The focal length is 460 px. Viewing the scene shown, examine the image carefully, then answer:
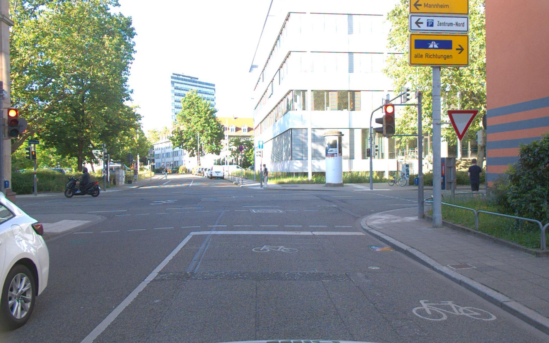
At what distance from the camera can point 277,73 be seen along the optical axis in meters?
57.5

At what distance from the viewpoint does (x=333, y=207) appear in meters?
18.1

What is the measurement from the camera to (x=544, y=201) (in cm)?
869

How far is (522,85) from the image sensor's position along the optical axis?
15348mm

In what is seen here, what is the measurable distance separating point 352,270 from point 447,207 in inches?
255

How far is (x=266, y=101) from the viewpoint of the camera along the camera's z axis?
236 ft

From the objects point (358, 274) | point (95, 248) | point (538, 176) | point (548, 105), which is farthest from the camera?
point (548, 105)

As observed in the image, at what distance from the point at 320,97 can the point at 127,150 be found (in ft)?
84.0

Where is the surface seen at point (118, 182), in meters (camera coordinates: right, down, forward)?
(-15.37, 1.27, 44.15)

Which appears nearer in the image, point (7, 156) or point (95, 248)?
point (95, 248)

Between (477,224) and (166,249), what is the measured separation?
678 centimetres

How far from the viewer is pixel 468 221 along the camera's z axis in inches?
425

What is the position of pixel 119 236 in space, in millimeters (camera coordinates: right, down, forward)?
(-3925, 1586, 11397)

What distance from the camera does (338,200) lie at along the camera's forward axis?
2142cm

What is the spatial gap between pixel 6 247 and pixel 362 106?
1794 inches

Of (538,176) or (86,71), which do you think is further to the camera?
(86,71)

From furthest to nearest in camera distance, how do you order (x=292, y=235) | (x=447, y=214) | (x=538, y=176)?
(x=447, y=214) > (x=292, y=235) > (x=538, y=176)

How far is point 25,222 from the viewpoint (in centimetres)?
505

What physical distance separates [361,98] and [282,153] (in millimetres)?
11395

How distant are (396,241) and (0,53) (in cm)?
1268

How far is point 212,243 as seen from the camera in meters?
9.52

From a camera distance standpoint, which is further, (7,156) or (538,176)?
(7,156)

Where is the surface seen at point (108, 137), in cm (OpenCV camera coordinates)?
(-1734, -301, 4690)
